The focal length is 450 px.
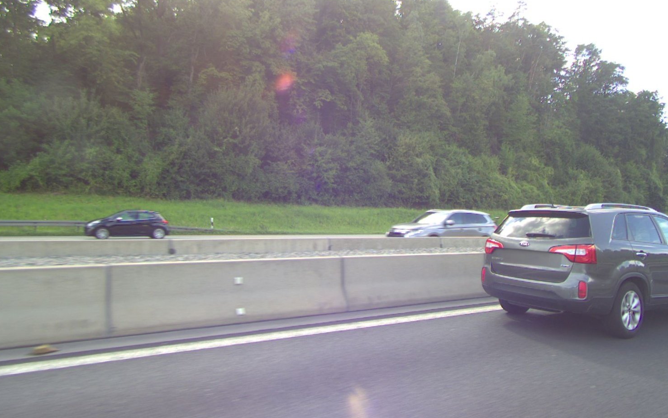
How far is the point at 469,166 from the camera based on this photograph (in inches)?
2559

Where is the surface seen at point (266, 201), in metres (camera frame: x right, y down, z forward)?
(-6.80, -0.75, 44.81)

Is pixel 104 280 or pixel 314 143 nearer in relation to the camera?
pixel 104 280

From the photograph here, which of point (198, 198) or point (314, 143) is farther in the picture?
point (314, 143)

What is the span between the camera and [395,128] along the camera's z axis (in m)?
60.7

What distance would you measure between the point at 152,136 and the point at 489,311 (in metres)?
47.3

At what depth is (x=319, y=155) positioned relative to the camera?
4920cm

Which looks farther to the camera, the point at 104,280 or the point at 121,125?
the point at 121,125

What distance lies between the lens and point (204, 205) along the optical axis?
3641 centimetres

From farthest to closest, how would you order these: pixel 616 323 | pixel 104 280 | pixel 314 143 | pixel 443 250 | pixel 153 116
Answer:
pixel 314 143, pixel 153 116, pixel 616 323, pixel 104 280, pixel 443 250

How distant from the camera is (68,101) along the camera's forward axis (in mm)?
38261

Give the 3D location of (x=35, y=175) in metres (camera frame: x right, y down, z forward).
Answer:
(-23.77, -2.57, 34.99)

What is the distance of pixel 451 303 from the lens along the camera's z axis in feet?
16.0

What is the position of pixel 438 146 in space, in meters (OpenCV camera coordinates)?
(14.10, -8.05, 60.45)

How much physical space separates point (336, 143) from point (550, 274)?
4652cm

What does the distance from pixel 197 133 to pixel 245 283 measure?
127ft

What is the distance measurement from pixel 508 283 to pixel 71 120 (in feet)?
135

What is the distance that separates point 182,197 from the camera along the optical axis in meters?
39.2

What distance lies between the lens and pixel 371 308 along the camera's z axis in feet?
24.1

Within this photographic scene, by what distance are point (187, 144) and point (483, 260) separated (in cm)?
3925

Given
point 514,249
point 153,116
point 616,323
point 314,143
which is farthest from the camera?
point 314,143

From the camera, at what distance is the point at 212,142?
4371cm

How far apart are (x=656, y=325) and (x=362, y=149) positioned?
48.5m
